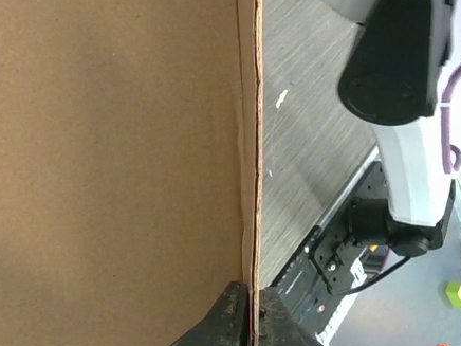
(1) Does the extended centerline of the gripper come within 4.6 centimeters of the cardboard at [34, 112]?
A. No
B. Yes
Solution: A
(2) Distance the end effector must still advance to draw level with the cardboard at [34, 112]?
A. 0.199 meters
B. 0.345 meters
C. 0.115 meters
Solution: C
